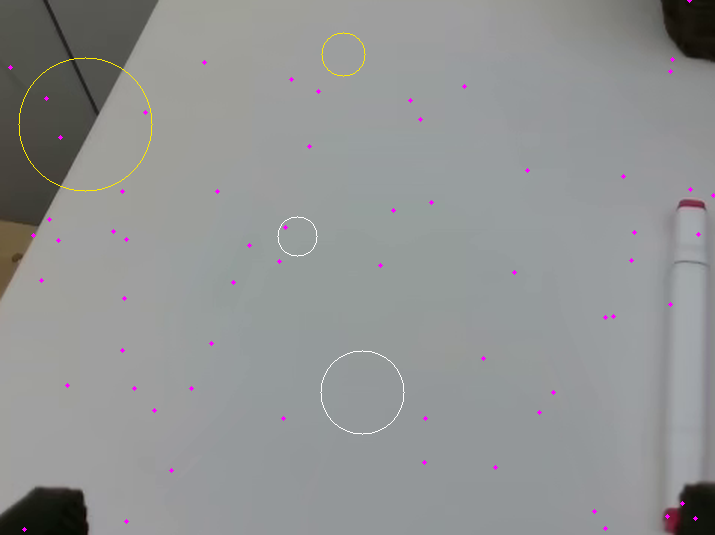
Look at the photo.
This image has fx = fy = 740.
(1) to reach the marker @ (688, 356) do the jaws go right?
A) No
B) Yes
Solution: B) Yes
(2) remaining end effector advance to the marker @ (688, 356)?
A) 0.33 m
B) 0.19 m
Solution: B) 0.19 m
